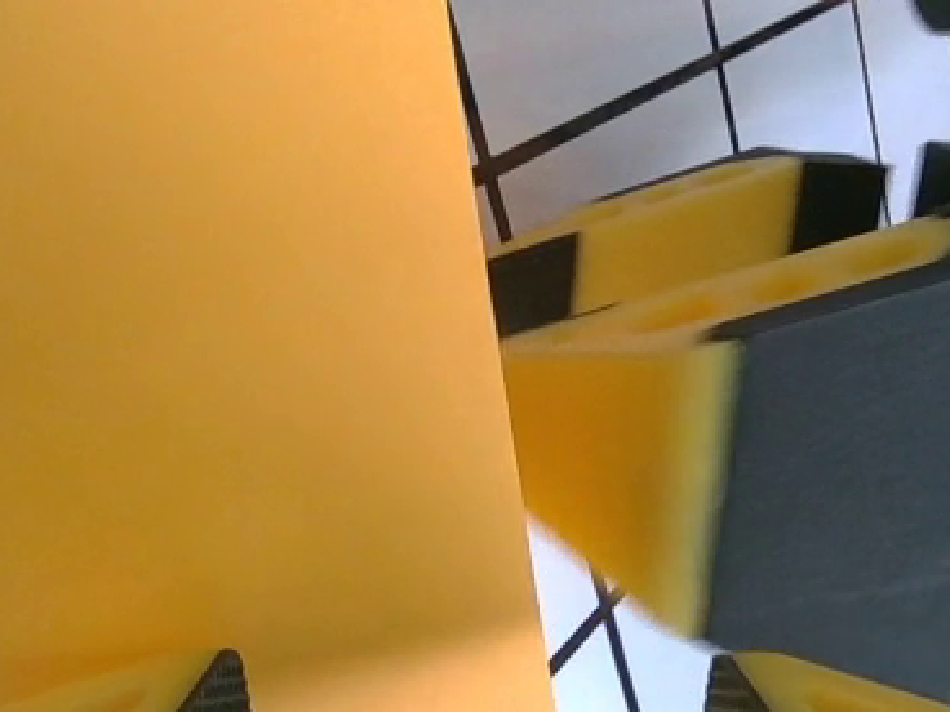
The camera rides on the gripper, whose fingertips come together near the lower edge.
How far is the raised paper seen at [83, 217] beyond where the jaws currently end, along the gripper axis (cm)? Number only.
0.9
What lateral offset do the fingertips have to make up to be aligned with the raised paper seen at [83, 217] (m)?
left: 0.032
